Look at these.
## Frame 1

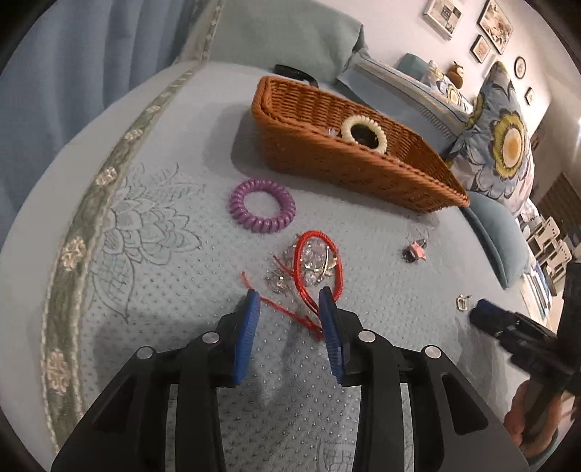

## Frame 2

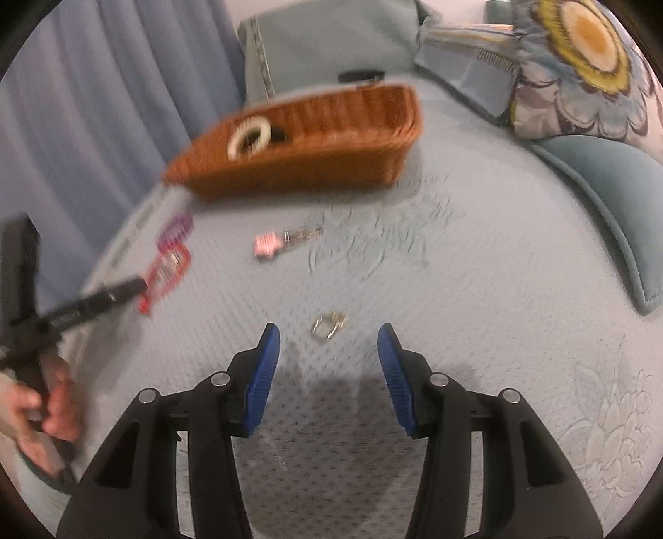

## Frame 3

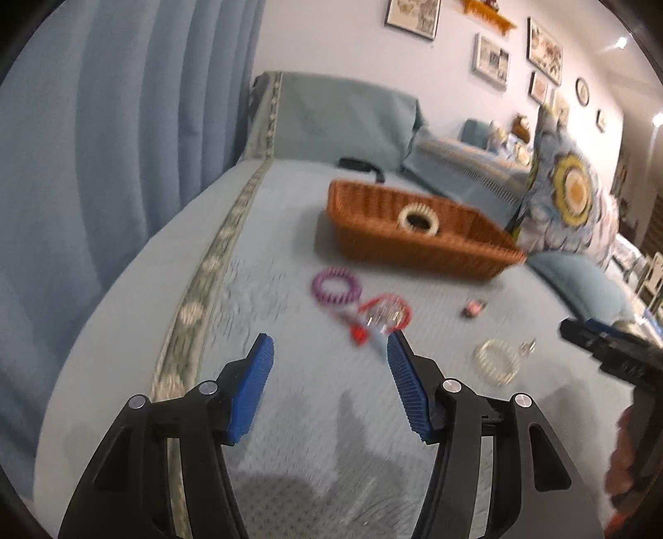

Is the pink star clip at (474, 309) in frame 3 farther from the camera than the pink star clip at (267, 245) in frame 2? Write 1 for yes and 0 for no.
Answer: 1
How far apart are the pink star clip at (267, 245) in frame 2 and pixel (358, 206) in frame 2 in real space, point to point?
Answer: 8.3 centimetres
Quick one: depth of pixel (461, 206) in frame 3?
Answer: 42.6 centimetres
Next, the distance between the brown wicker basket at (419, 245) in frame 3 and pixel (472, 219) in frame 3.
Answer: 23.4 centimetres
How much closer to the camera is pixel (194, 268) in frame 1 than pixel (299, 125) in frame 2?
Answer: 19.1 centimetres
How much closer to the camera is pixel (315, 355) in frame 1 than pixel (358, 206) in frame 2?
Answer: 9.4 centimetres
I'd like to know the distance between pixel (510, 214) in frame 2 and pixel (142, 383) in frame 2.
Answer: 33.6 centimetres
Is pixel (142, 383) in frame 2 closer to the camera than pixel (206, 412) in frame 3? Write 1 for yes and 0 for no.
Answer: 0
